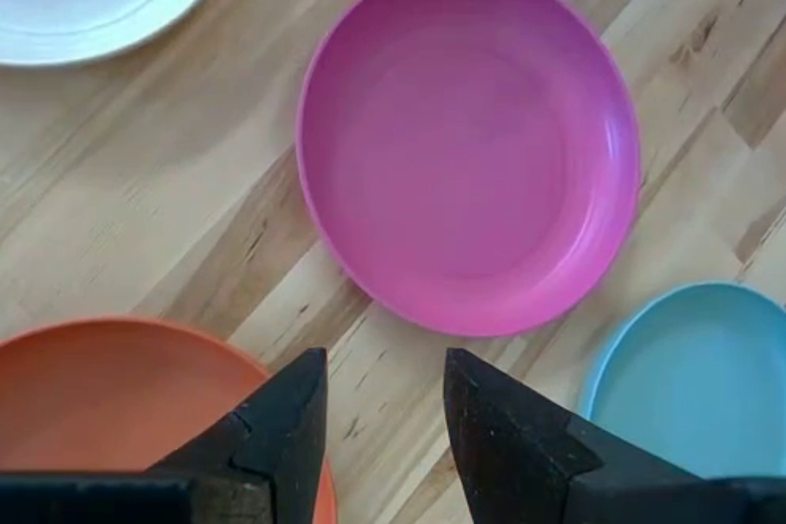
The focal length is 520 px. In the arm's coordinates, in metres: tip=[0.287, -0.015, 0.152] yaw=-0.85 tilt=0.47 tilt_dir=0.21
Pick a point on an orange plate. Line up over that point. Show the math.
Orange plate: pixel (91, 394)
Spot straight below the gripper: (291, 338)
Offset right in the picture: about -0.095 m
Offset up in the picture: about -0.026 m
Picture right, in the arm's axes = (cos(yaw), sin(yaw)) = (cos(-0.85), sin(-0.85)) = (0.660, -0.751)
Picture up, in the arm's axes = (-sin(yaw), cos(yaw)) = (0.751, 0.660)
Move = offset right * picture right + offset up * picture up = -0.095 * (0.660, -0.751) + (-0.026) * (0.751, 0.660) = (-0.082, 0.054) m
Goal = tip + move = (0.287, -0.015) + (-0.082, 0.054) = (0.205, 0.039) m
Distance to move = sqrt((-0.082)^2 + 0.054^2) = 0.098 m
Already lined up (within 0.02 m)? 0.098 >= 0.02, so no
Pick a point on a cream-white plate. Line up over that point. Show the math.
Cream-white plate: pixel (22, 30)
Spot straight below the gripper: (291, 338)
Offset right in the picture: about -0.128 m
Offset up in the picture: about 0.144 m
Picture right, in the arm's axes = (cos(yaw), sin(yaw)) = (cos(-0.85), sin(-0.85)) = (0.660, -0.751)
Picture up, in the arm's axes = (-sin(yaw), cos(yaw)) = (0.751, 0.660)
Move = offset right * picture right + offset up * picture up = -0.128 * (0.660, -0.751) + 0.144 * (0.751, 0.660) = (0.024, 0.191) m
Goal = tip + move = (0.287, -0.015) + (0.024, 0.191) = (0.311, 0.176) m
Distance to move = sqrt(0.024^2 + 0.191^2) = 0.193 m
Already lined up (within 0.02 m)? 0.193 >= 0.02, so no
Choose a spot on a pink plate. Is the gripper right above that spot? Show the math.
Pink plate: pixel (466, 127)
Spot straight below the gripper: (291, 338)
Offset right in the picture: about 0.099 m
Offset up in the picture: about 0.118 m
Picture right, in the arm's axes = (cos(yaw), sin(yaw)) = (cos(-0.85), sin(-0.85)) = (0.660, -0.751)
Picture up, in the arm's axes = (-sin(yaw), cos(yaw)) = (0.751, 0.660)
Move = offset right * picture right + offset up * picture up = 0.099 * (0.660, -0.751) + 0.118 * (0.751, 0.660) = (0.154, 0.004) m
Goal = tip + move = (0.287, -0.015) + (0.154, 0.004) = (0.441, -0.011) m
Distance to move = sqrt(0.154^2 + 0.004^2) = 0.154 m
Lined up (within 0.02 m)? 0.154 >= 0.02, so no
